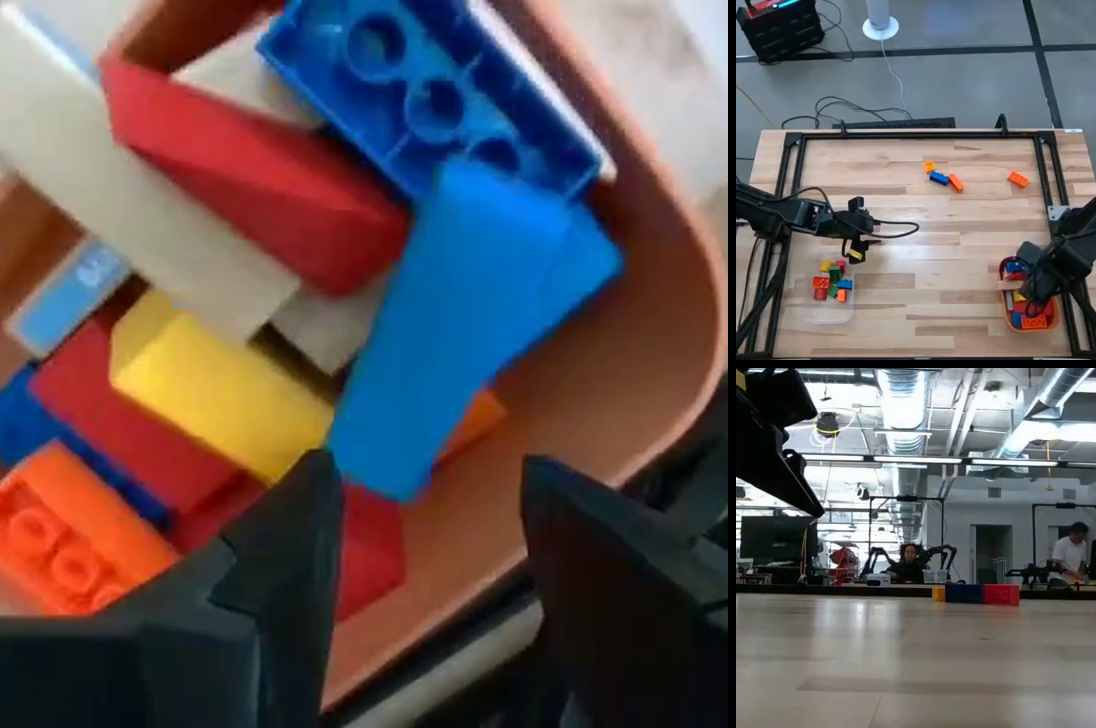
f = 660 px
The surface at <597, 134> is at a depth of 0.126 m.
Seen from the camera, the orange tray @ <670, 303> lies at a depth of 0.147 m.
In camera coordinates, the surface at <221, 53> has a depth of 0.135 m.
The surface at <552, 102> is at a depth of 0.122 m.
The orange tray @ <670, 303> and the surface at <66, 273> are 0.152 m apart.
The surface at <276, 364> lies at roughly 0.166 m from the camera.
